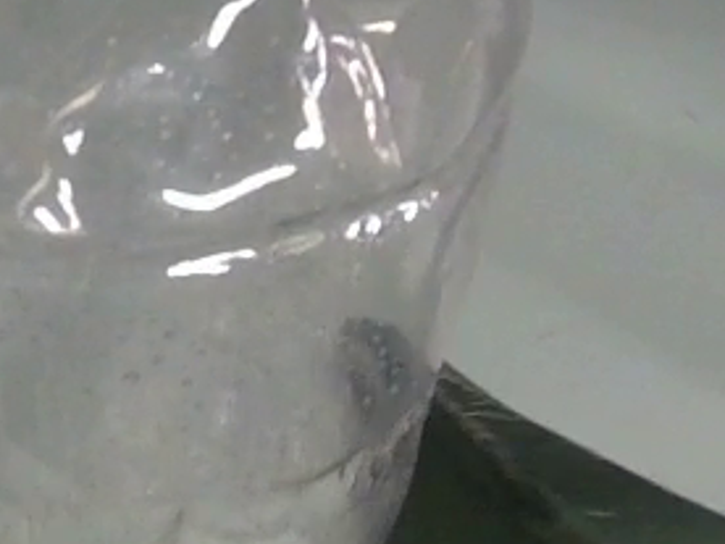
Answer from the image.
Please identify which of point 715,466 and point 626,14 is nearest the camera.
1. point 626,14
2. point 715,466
2

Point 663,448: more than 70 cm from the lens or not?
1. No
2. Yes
1

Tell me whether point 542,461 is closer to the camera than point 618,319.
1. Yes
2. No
1

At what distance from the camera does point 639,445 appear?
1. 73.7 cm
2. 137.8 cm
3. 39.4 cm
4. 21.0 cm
3

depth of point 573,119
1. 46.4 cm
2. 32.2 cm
1

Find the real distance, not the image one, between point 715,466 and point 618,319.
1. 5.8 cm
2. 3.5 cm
1

